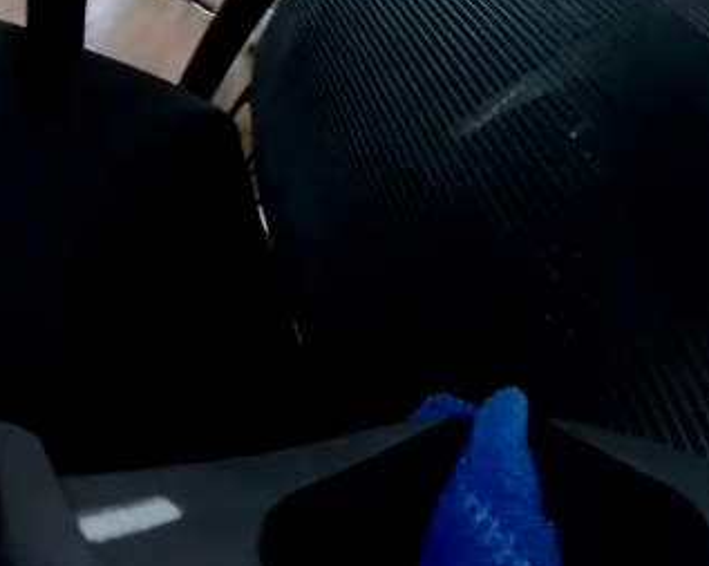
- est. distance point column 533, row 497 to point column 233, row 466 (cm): 6.7
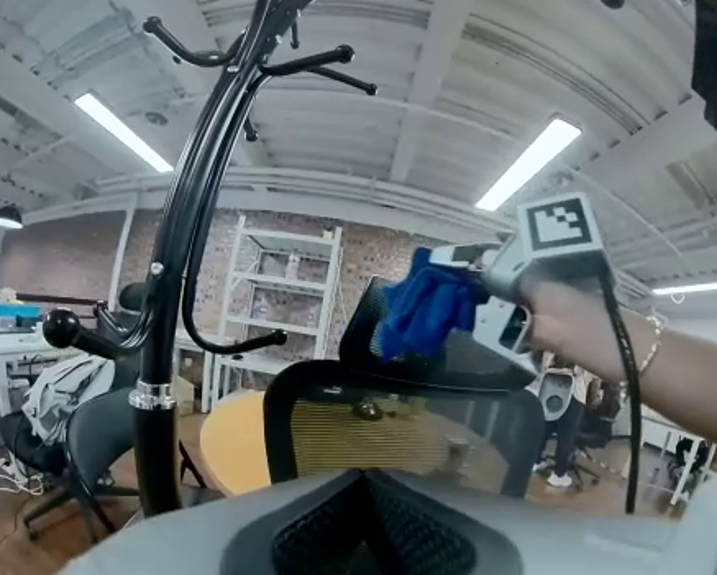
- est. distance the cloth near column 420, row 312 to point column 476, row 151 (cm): 258.5
